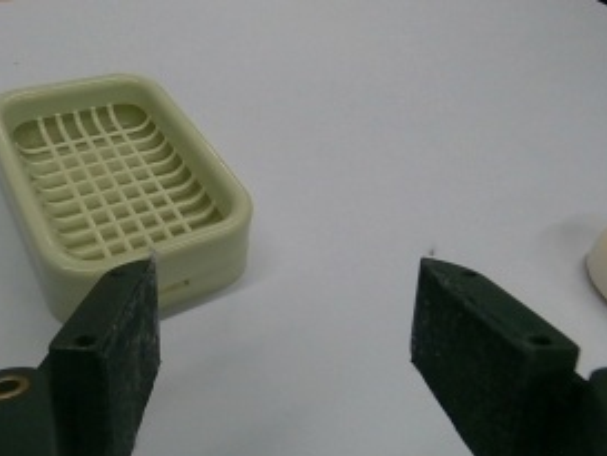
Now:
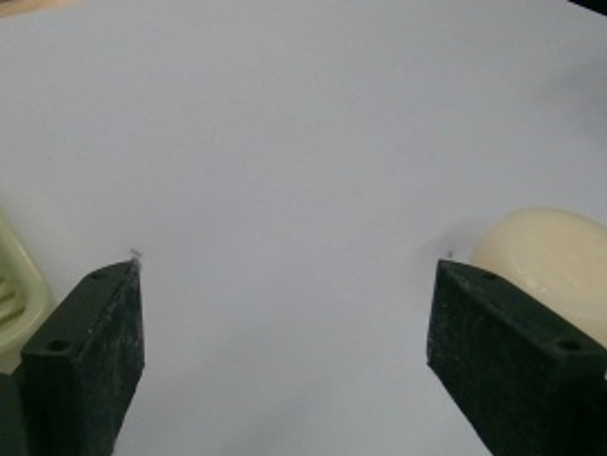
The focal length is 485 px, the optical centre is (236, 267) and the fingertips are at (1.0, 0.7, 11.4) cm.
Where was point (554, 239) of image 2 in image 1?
out of view
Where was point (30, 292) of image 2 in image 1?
[231, 201]
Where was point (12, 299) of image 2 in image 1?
[208, 207]
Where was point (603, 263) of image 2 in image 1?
out of view
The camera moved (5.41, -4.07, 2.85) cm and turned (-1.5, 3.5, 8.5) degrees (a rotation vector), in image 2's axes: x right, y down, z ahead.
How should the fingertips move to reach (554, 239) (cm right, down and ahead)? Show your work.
Match in image 1: out of view, so can't triangulate
Depth by eye ≈ 19.6 cm
Right of the camera ≈ 13.0 cm
Down from the camera ≈ -1.2 cm
Offset = (right, down, depth) - fingertips = (13.0, -1.2, 19.6) - (1.0, 0.7, 11.4) = (12.0, -1.9, 8.2) cm
Is that point where the fingertips would close? no
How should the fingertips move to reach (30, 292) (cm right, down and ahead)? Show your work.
Match in image 1: (231, 201)
Lens distortion: small
Corrected for the turn = (231, 201) rotated by (1.5, -3.5, -8.5) degrees = (191, 192)
Parallax in x = 191 - 30 = 161 px
Pixels from centre = 191 - 236 = -45 px
Depth = (focal length · move right - pixels from centre · move ahead) / parallax = (485 · 5.41 - (-45) · 2.85) / 161 = (2623.85 - (-128.25)) / 161 = 2752.1 / 161 = 17.1 cm
Right of the camera = (x - centre x) · depth / focal length = (30 - 236) · 17.1 / 485 = -7.3 cm
Down from the camera = (y - centre y) · depth / focal length = (292 - 267) · 17.1 / 485 = 0.9 cm
Offset = (right, down, depth) - fingertips = (-7.3, 0.9, 17.1) - (1.0, 0.7, 11.4) = (-8.3, 0.2, 5.7) cm
Is that point where the fingertips would close? no
